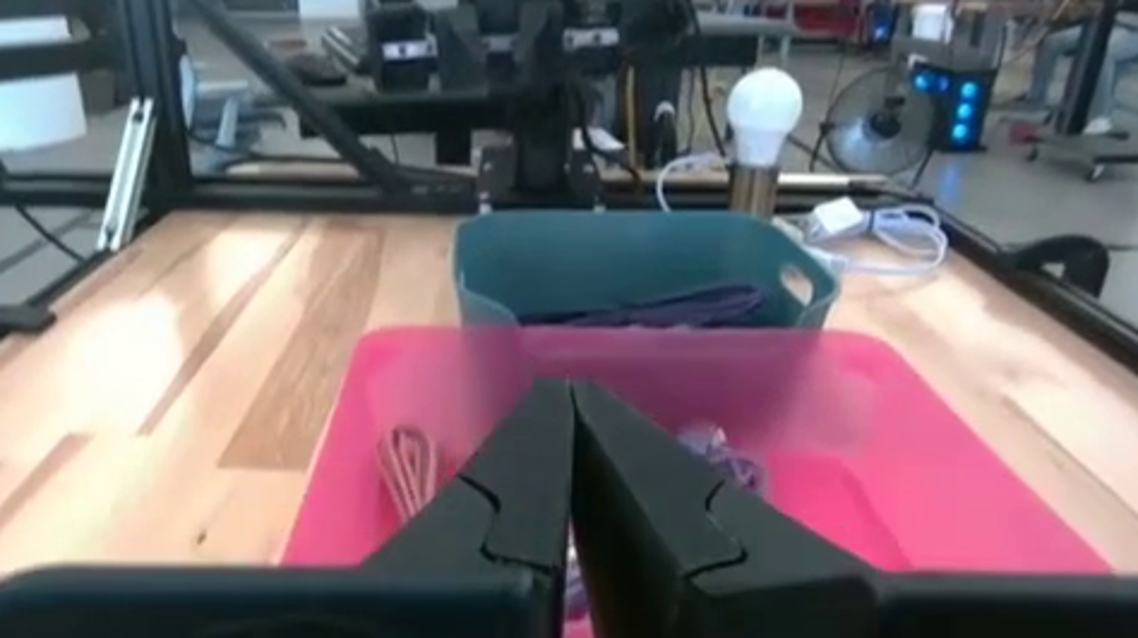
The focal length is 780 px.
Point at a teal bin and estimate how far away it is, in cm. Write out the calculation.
Location: (546, 262)
Edge pixels: (454, 267), (826, 270)
Span in the image = √((826 - 454)² + (270 - 267)²) = 372 px
True span ≈ 21.1 cm
Depth = focal length × true span / span in the image = 780 × 21.1 / 372 = 44.2 cm
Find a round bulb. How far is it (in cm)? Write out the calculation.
Location: (764, 106)
Edge pixels: (765, 68), (765, 166)
Span in the image = 166 - 68 = 98 px
True span ≈ 7.6 cm
Depth = focal length × true span / span in the image = 780 × 7.6 / 98 = 60.5 cm
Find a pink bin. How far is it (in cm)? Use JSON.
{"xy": [887, 476], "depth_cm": 35.0}
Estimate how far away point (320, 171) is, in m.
0.828
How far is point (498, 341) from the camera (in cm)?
37.5
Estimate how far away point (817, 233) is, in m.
0.662
